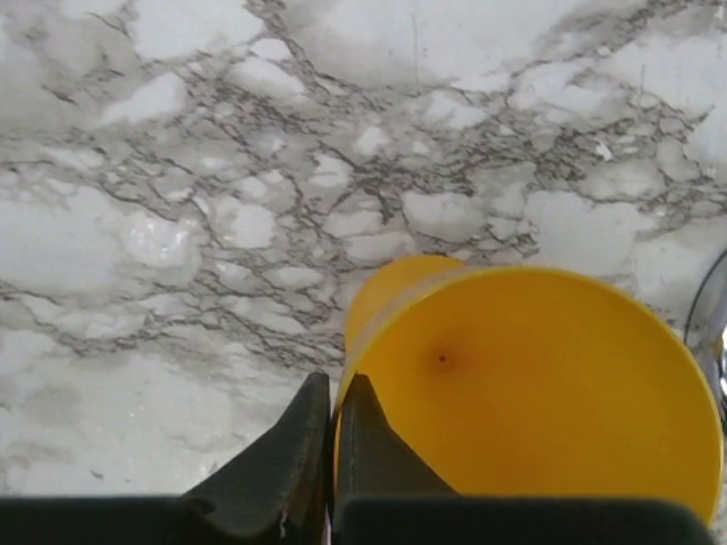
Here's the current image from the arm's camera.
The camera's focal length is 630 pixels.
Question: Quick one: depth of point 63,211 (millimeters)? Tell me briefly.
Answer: Point 63,211 lies at roughly 291 mm from the camera.

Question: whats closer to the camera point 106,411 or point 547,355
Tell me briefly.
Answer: Looking at point 106,411 and point 547,355, the camera sits closer to point 547,355.

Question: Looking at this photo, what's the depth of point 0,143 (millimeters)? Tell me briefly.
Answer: From the viewpoint of this photo, point 0,143 is 288 mm away.

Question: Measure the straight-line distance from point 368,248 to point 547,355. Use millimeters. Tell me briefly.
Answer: A string stretched from point 368,248 to point 547,355 would measure 135 mm.

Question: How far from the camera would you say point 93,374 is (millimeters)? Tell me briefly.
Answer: The depth of point 93,374 is 294 mm.

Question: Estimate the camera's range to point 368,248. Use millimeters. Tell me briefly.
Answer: The camera sees point 368,248 at a depth of 298 mm.

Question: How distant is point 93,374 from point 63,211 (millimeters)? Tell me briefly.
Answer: The Euclidean distance from point 63,211 to point 93,374 measures 77 mm.

